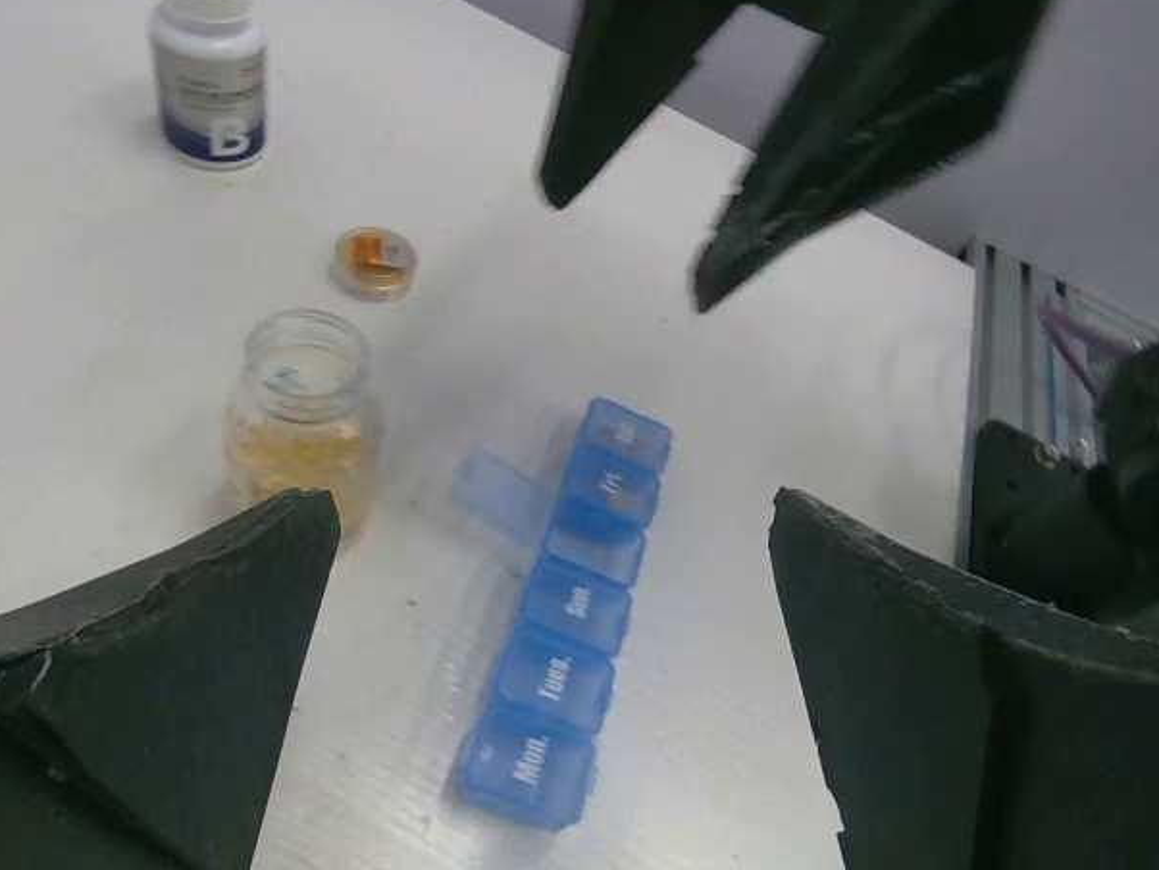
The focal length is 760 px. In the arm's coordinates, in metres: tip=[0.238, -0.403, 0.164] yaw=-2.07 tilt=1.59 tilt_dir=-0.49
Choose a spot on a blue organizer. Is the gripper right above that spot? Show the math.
Blue organizer: at (530, 753)
Going straight down, the gripper lands at: (433, 736)
Offset right in the picture ~ 0.028 m
Offset up in the picture ~ -0.010 m
Picture right, in the arm's axes = (cos(yaw), sin(yaw)) = (cos(-2.07), sin(-2.07)) = (-0.479, -0.878)
Picture up, in the arm's axes = (-sin(yaw), cos(yaw)) = (0.878, -0.479)
Move = offset right * picture right + offset up * picture up = 0.028 * (-0.479, -0.878) + (-0.010) * (0.878, -0.479) = (-0.022, -0.020) m
Target = tip + move = (0.238, -0.403) + (-0.022, -0.020) = (0.216, -0.423) m
Distance to move = sqrt((-0.022)**2 + (-0.020)**2) = 0.030 m
Lined up (within 0.02 m)? 0.030 >= 0.02, so no
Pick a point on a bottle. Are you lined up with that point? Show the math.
Bottle: at (208, 51)
Going straight down, the gripper lands at: (433, 736)
Offset right in the picture ~ -0.145 m
Offset up in the picture ~ 0.262 m
Picture right, in the arm's axes = (cos(yaw), sin(yaw)) = (cos(-2.07), sin(-2.07)) = (-0.479, -0.878)
Picture up, in the arm's axes = (-sin(yaw), cos(yaw)) = (0.878, -0.479)
Move = offset right * picture right + offset up * picture up = -0.145 * (-0.479, -0.878) + 0.262 * (0.878, -0.479) = (0.299, 0.002) m
Target = tip + move = (0.238, -0.403) + (0.299, 0.002) = (0.537, -0.401) m
Distance to move = sqrt(0.299**2 + 0.002**2) = 0.299 m
Lined up (within 0.02 m)? 0.299 >= 0.02, so no
